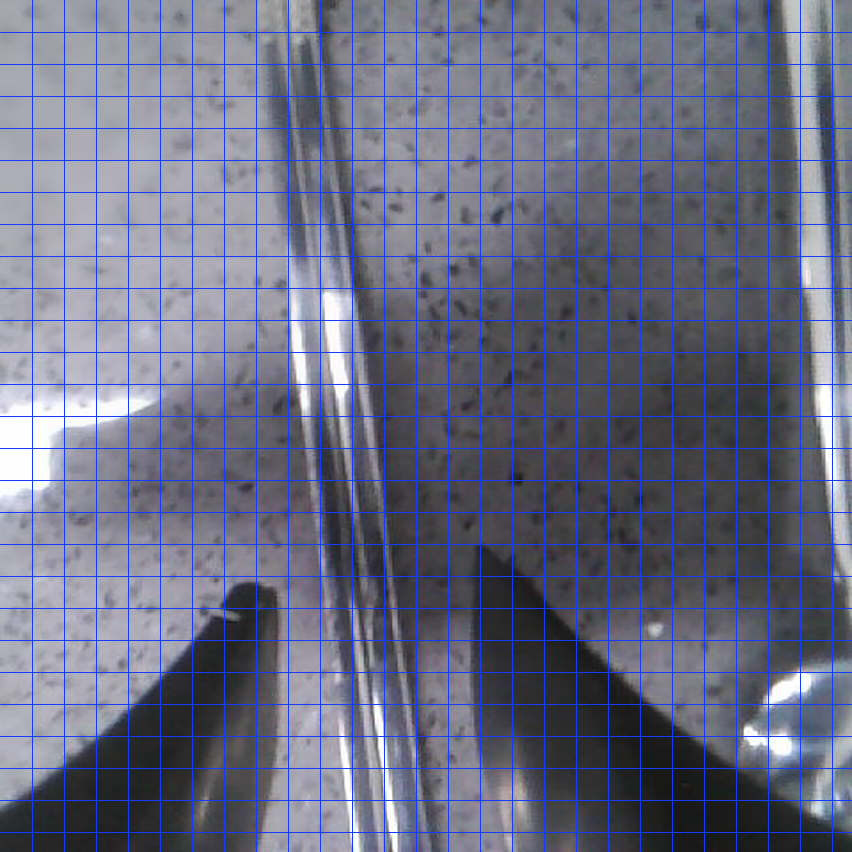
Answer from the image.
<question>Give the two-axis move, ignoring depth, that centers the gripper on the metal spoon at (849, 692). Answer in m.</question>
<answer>About 0.080m right and 0.028m down.</answer>
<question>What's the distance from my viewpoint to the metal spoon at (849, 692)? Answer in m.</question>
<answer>It's 0.151m away.</answer>
